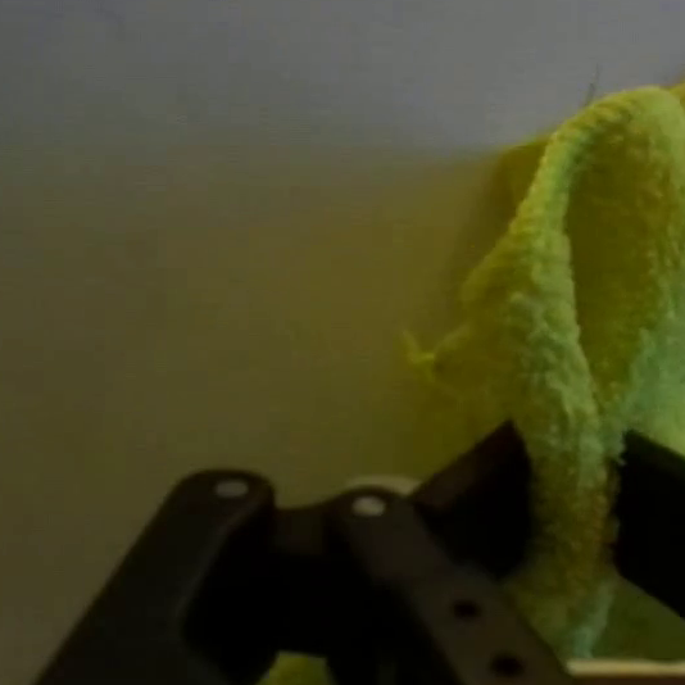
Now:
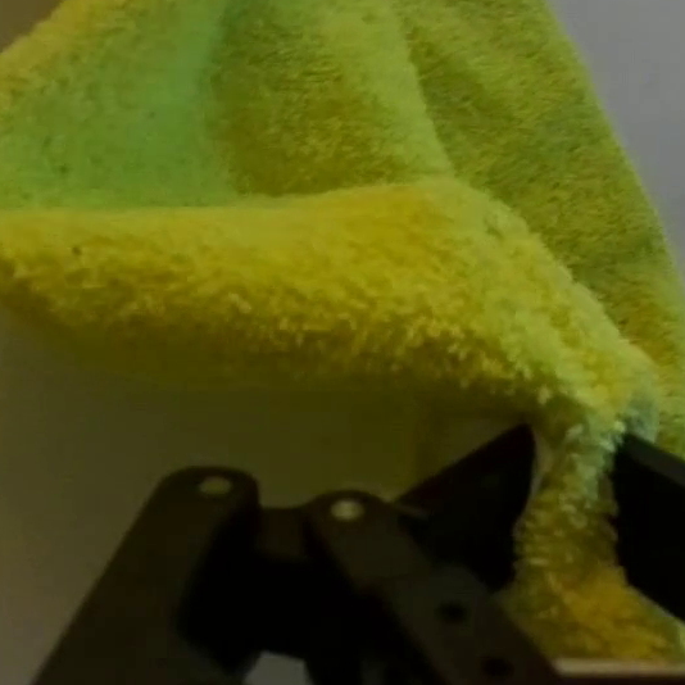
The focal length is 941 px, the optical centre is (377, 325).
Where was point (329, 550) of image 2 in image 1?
on the gripper
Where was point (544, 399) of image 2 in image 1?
moved
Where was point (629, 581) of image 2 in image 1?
on the gripper
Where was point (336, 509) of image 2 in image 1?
on the gripper
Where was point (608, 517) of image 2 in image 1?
on the gripper
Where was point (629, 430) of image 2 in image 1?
on the gripper
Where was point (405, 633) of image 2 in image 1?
on the gripper
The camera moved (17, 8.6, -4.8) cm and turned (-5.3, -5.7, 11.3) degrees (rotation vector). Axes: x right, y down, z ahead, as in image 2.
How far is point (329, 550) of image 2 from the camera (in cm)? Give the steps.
Same point in image 1: it moves with the camera, so can't triangulate
Depth ≈ 11.4 cm
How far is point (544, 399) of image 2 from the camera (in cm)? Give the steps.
Same point in image 1: it moved, so can't triangulate
Depth ≈ 15.0 cm
